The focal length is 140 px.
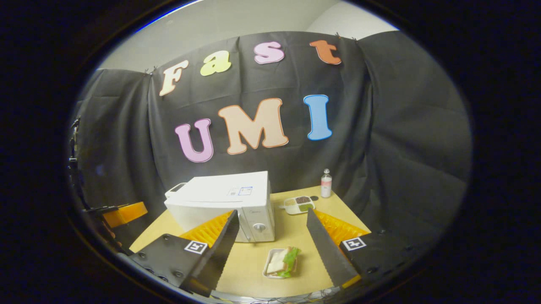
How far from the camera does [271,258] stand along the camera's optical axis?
35.0cm

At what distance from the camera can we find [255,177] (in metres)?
0.60

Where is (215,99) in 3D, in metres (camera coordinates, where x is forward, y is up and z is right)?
(0.708, 0.384, -0.330)

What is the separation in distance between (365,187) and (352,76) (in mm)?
937

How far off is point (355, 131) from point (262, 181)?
716mm

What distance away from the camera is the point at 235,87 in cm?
69.0

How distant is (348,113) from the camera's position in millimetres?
730

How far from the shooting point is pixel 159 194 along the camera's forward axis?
843 mm

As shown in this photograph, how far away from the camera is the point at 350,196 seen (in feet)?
2.95

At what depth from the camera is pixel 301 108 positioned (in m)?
0.73

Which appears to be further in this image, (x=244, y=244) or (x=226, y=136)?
(x=226, y=136)

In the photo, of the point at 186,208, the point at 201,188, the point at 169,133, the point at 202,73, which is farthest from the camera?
the point at 169,133

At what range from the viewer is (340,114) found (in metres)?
0.74

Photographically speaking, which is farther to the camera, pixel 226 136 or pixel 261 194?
pixel 226 136

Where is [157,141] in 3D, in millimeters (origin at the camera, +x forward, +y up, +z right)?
(753, 122, -856)

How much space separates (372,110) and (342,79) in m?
0.32

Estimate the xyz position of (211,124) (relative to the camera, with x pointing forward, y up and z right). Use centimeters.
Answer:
(75.0, 21.4, -36.1)

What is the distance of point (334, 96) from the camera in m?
0.71

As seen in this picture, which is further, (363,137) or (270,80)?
(363,137)

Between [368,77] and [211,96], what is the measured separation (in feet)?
3.67

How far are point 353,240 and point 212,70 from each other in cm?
99.8

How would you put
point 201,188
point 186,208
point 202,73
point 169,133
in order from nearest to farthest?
point 186,208, point 201,188, point 202,73, point 169,133

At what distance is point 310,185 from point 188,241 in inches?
34.81
